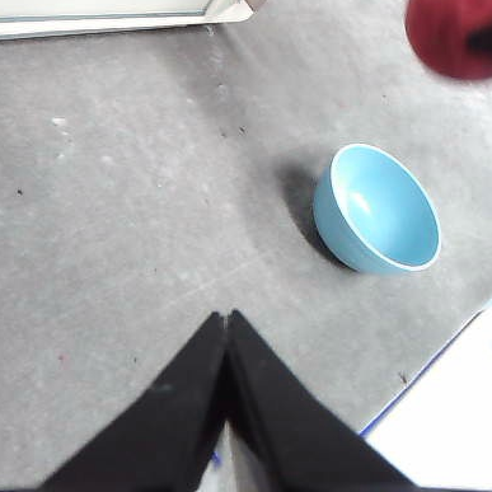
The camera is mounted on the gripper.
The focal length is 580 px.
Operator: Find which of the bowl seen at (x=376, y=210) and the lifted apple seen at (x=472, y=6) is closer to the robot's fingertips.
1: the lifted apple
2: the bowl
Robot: 1
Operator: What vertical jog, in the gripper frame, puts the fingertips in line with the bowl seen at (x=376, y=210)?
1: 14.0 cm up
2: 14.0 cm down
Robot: 2
